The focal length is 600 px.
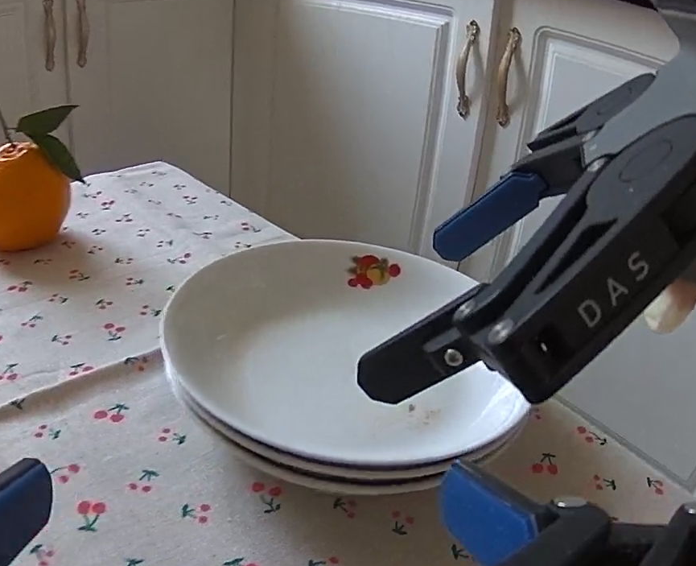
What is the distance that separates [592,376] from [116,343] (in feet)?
2.38

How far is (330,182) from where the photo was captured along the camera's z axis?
1140 mm

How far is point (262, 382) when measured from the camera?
11.72 inches

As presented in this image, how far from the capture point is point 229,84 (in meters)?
1.26

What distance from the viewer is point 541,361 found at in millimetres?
129

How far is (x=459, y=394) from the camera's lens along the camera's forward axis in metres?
0.29

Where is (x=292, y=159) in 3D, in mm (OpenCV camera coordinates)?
(-109, -251, 1205)

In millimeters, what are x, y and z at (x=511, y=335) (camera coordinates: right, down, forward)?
(36, 11, 128)

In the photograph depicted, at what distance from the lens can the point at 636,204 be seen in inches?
4.99

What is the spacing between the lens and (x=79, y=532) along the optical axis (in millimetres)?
209

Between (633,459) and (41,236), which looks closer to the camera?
(633,459)

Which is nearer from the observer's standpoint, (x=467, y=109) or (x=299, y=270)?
(x=299, y=270)

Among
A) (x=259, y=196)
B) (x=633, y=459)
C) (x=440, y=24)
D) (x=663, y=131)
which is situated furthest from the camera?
(x=259, y=196)

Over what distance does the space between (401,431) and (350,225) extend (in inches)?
34.54

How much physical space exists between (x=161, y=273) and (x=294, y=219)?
86.2 cm

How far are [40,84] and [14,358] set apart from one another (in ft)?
2.85

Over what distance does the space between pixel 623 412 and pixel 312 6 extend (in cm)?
86.0

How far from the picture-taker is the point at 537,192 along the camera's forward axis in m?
0.25

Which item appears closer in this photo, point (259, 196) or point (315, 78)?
point (315, 78)

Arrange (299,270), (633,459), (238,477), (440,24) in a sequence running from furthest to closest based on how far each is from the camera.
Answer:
(440,24)
(299,270)
(633,459)
(238,477)

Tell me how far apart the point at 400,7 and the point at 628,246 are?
869 millimetres

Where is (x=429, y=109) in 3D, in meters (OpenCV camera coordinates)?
(0.132, -0.270, 0.911)

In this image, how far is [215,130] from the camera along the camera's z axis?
4.234ft
